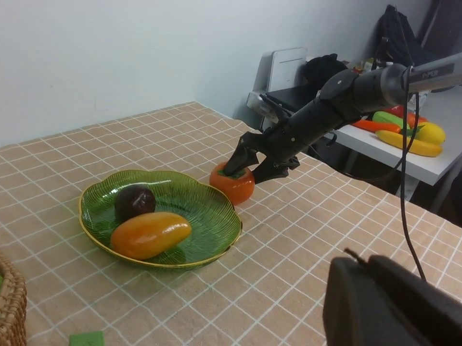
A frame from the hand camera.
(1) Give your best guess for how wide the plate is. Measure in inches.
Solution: 10
